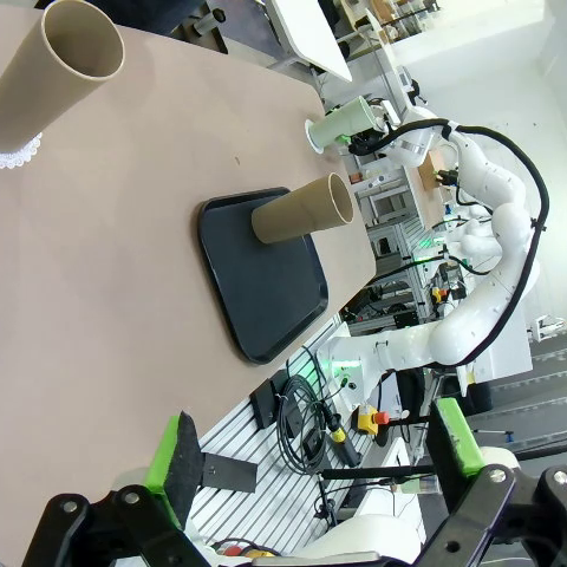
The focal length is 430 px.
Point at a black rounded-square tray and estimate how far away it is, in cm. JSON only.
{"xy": [272, 292], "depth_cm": 73.4}
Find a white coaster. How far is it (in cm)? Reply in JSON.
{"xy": [12, 160], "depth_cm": 36.5}
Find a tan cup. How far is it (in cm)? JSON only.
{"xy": [39, 79], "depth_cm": 26.8}
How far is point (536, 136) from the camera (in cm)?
402.8
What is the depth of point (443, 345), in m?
0.98
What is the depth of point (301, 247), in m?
0.86
